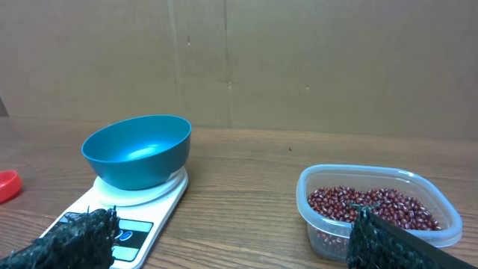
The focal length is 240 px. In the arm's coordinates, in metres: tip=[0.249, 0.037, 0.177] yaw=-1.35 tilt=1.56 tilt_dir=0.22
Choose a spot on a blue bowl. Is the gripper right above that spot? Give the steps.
Blue bowl: at (135, 152)
Where the gripper would land: below the image
Offset right in the image: about -0.196 m
Offset up in the image: about 0.320 m
Image right, in the arm's axes = (cos(yaw), sin(yaw)) = (cos(-1.35), sin(-1.35)) = (0.219, -0.976)
Image up, in the arm's axes = (-sin(yaw), cos(yaw)) = (0.976, 0.219)
Move = offset right * image right + offset up * image up = -0.196 * (0.219, -0.976) + 0.320 * (0.976, 0.219) = (0.269, 0.261) m
Goal = tip + move = (0.249, 0.037) + (0.269, 0.261) = (0.518, 0.298) m
Length of the move = sqrt(0.269^2 + 0.261^2) = 0.375 m
Lined up (within 0.02 m)? 0.375 >= 0.02, so no
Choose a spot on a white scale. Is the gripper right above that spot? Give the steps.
White scale: at (145, 205)
Where the gripper would land: below the image
Offset right in the image: about -0.140 m
Offset up in the image: about 0.201 m
Image right, in the arm's axes = (cos(yaw), sin(yaw)) = (cos(-1.35), sin(-1.35)) = (0.219, -0.976)
Image up, in the arm's axes = (-sin(yaw), cos(yaw)) = (0.976, 0.219)
Move = offset right * image right + offset up * image up = -0.140 * (0.219, -0.976) + 0.201 * (0.976, 0.219) = (0.166, 0.181) m
Goal = tip + move = (0.249, 0.037) + (0.166, 0.181) = (0.415, 0.218) m
Length of the move = sqrt(0.166^2 + 0.181^2) = 0.246 m
Lined up (within 0.02 m)? 0.246 >= 0.02, so no
